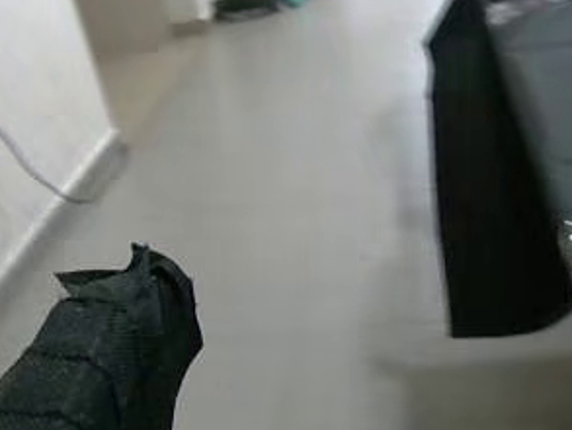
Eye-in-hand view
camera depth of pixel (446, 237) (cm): 108.4
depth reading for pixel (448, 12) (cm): 90.9
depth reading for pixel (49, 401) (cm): 7.2
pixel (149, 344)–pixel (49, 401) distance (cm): 1.7
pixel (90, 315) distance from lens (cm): 8.5
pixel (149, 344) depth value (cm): 8.8
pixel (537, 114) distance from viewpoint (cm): 48.5
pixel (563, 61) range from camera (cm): 54.9
